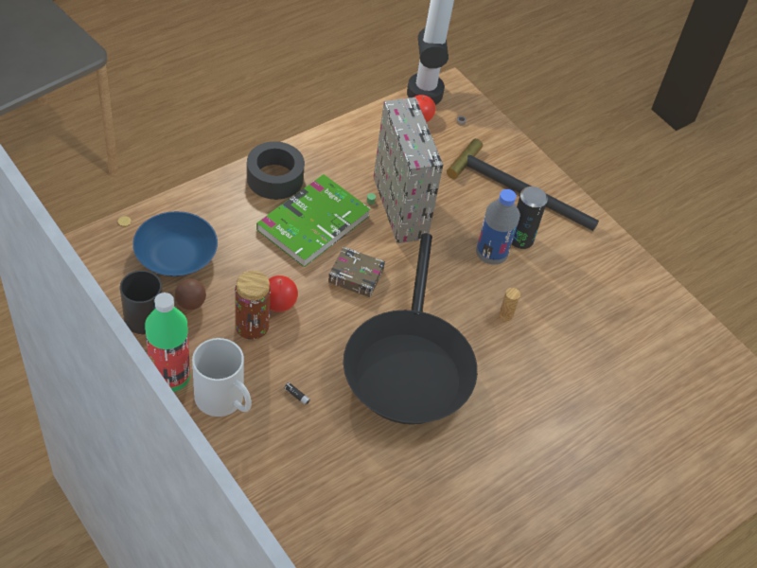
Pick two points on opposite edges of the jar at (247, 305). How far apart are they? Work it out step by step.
True span ≈ 5.9 cm
Edges: (235, 305), (269, 305)
Span in pixels = 269 - 235 = 34 px
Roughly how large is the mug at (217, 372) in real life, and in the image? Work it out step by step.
True span ≈ 13.3 cm
Edges: (212, 339), (225, 415)
Span in pixels = sqrt((225 - 212)^2 + (415 - 339)^2) = 77 px
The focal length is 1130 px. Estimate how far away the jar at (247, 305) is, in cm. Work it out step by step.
Depth = focal length * true span / span in pixels = 1130 * 5.9 / 34 = 196.1 cm
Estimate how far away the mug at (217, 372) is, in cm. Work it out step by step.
Depth = focal length * true span / span in pixels = 1130 * 13.3 / 77 = 195.2 cm
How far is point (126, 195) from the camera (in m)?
3.346
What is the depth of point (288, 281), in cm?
206.6
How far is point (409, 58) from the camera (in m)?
3.846
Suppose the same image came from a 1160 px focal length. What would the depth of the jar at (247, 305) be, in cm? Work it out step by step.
Depth = focal length * true span / span in pixels = 1160 * 5.9 / 34 = 201.3 cm
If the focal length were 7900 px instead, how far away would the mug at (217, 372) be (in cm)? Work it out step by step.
Depth = focal length * true span / span in pixels = 7900 * 13.3 / 77 = 1364.5 cm
